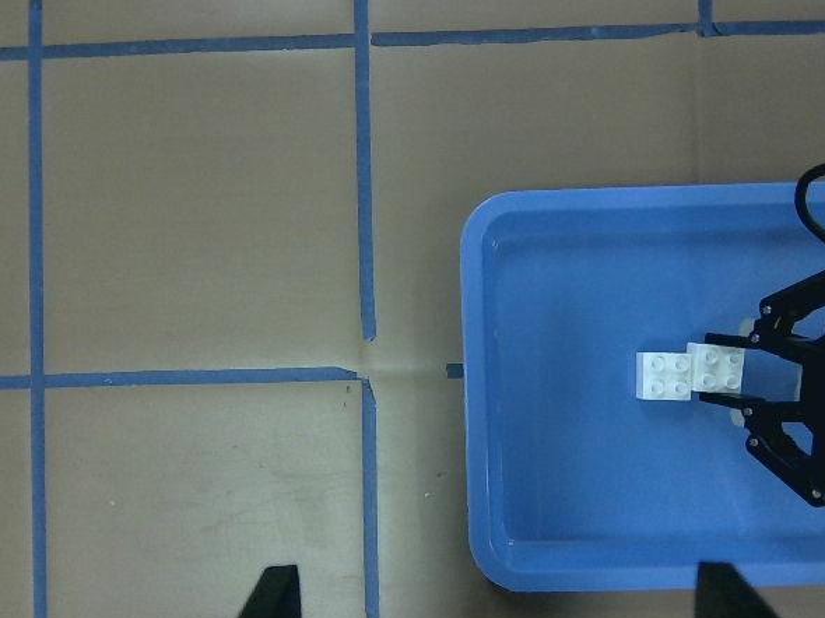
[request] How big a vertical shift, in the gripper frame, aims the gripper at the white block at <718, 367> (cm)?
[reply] 0.6 cm up
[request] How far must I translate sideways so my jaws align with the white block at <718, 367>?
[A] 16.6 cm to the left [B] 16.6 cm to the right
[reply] [B]
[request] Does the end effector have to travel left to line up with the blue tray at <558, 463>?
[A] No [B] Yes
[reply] [A]
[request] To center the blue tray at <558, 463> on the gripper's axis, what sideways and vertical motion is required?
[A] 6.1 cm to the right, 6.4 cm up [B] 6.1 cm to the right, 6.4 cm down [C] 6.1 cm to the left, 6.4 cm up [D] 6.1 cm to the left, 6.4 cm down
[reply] [B]
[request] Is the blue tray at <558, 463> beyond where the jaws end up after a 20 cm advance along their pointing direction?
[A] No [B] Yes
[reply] [B]
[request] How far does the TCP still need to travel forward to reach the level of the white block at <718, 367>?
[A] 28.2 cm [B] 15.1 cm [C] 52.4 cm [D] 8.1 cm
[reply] [A]
